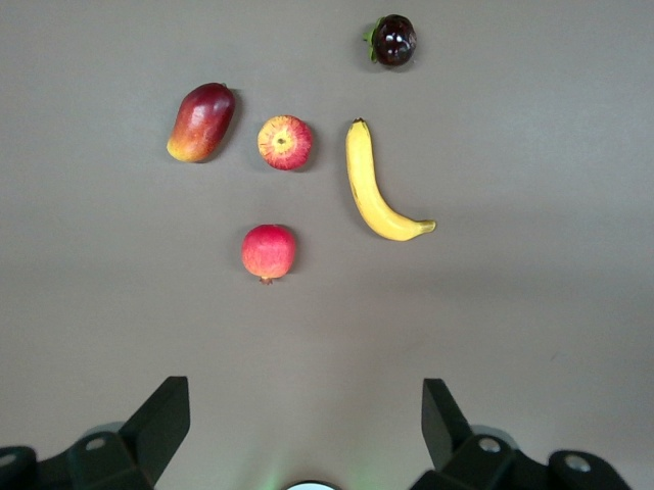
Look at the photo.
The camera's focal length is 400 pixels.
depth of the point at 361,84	0.56 meters.
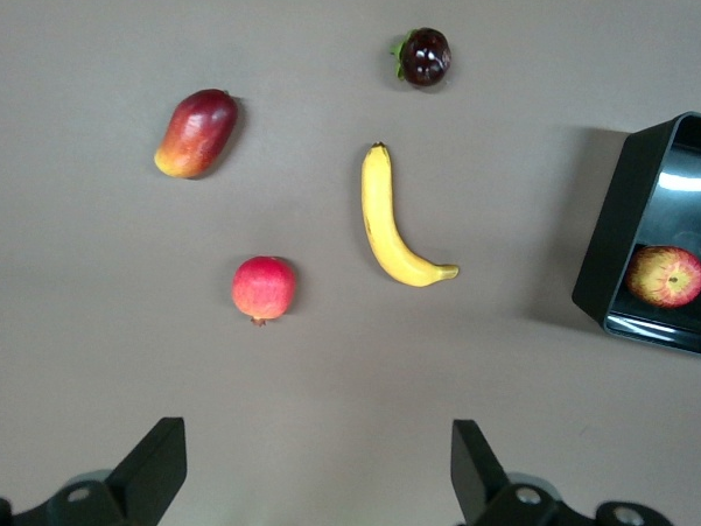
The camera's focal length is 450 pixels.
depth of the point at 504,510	0.10 meters.
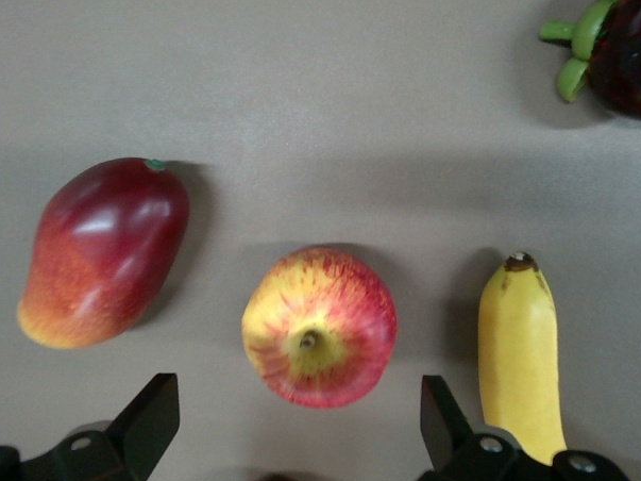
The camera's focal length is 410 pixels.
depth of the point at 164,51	0.23 meters.
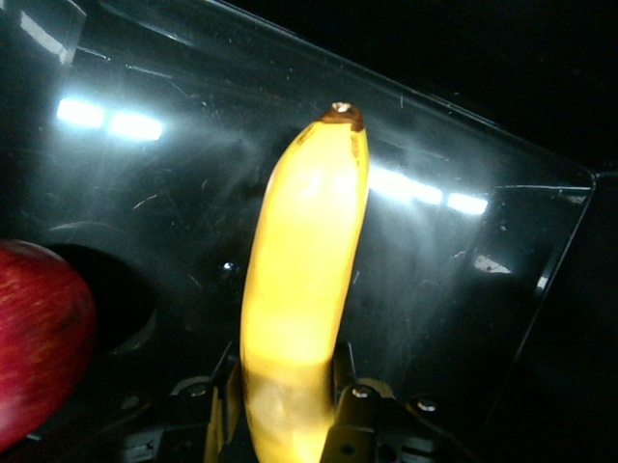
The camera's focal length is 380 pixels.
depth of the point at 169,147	0.16 meters.
